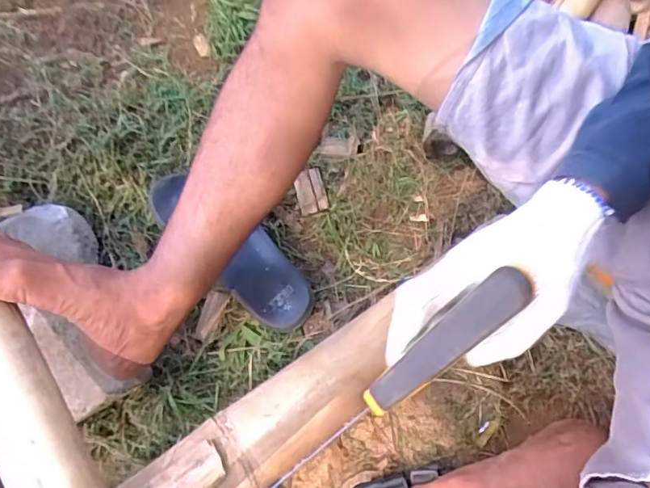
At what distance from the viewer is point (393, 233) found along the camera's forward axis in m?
0.740

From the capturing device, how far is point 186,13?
79.2cm

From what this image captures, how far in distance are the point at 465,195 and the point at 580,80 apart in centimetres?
33.0

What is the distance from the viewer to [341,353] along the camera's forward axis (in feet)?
1.847

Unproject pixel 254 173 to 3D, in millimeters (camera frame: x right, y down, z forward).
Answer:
(-67, -68, 491)

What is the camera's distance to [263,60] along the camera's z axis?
18.35 inches

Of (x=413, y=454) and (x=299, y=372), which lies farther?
(x=413, y=454)

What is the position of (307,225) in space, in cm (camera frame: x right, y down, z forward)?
(-2.6, -2.8, 74.8)

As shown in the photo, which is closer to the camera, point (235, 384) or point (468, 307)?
point (468, 307)

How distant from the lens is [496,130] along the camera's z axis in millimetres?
472

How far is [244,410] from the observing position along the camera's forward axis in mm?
529

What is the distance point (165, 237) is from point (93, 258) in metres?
0.208

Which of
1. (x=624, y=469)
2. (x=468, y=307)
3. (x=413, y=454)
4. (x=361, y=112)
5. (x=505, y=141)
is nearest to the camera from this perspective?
(x=468, y=307)

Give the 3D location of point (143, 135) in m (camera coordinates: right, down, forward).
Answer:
(-0.258, -0.154, 0.734)

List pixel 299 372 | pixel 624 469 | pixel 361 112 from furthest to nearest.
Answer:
pixel 361 112, pixel 299 372, pixel 624 469

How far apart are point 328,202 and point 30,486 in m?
0.485

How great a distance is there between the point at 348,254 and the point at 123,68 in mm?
423

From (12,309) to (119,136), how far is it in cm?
31.2

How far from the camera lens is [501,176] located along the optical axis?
0.508m

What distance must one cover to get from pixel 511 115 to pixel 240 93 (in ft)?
0.820

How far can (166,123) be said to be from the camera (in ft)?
2.420

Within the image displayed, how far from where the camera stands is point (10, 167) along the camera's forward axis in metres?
0.701

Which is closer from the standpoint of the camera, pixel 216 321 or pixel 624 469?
pixel 624 469
